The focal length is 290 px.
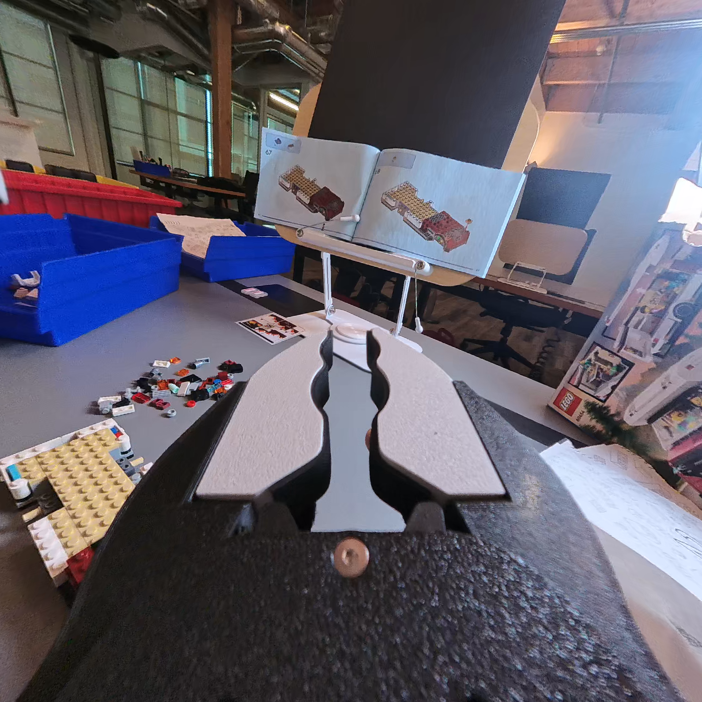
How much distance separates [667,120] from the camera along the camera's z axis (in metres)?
3.740

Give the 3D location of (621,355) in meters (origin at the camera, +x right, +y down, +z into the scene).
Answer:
(0.330, 0.006, 0.360)

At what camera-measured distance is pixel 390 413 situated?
83mm

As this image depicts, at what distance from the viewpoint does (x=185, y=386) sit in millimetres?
315

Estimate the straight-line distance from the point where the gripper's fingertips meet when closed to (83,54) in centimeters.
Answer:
774.5

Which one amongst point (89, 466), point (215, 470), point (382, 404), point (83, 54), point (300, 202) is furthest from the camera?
point (83, 54)

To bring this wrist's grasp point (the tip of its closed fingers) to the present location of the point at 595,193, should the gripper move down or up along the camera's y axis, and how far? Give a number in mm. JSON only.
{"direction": "up", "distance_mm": 635}

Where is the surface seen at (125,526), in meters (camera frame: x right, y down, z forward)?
(-0.044, 0.034, 0.057)

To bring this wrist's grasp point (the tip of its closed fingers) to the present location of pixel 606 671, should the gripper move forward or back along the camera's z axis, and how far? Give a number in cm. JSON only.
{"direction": "back", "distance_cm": 10.6}

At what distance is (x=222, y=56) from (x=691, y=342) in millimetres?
5199

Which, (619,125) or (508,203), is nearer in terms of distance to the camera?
(508,203)

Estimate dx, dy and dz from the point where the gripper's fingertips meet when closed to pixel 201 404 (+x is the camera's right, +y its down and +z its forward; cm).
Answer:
(-15.6, 6.4, 16.4)

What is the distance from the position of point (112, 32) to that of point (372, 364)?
7.494m

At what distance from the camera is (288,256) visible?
82.4cm

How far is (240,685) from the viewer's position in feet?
0.123

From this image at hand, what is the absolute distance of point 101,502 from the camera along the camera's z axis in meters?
0.184

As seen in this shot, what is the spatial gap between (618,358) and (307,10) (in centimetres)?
542.2

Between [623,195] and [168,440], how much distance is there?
5.800m

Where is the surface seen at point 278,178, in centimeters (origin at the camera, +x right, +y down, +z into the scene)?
(-11.4, -27.0, 46.0)

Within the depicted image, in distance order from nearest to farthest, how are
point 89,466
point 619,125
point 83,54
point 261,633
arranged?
1. point 261,633
2. point 89,466
3. point 619,125
4. point 83,54

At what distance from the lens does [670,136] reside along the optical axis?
372.0cm

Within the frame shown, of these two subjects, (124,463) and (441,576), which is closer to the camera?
(441,576)

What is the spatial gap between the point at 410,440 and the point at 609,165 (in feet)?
19.498

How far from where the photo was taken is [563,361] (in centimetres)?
266.4

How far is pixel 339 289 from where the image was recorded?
2609mm

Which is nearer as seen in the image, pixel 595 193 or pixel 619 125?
pixel 595 193

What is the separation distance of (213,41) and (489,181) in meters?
5.043
